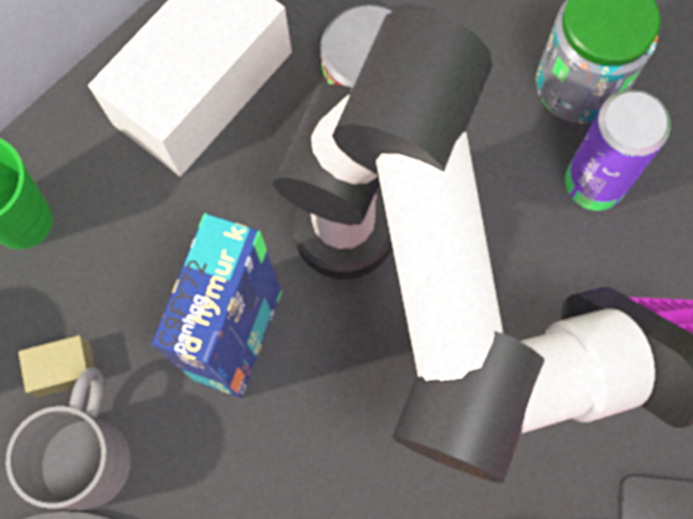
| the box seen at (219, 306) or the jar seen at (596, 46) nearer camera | the box |
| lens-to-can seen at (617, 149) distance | 703 mm |
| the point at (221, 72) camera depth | 783 mm |
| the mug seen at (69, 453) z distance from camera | 776 mm |
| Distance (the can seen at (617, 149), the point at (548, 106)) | 153 mm |
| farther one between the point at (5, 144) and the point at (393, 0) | the point at (393, 0) |
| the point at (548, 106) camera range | 845 mm |
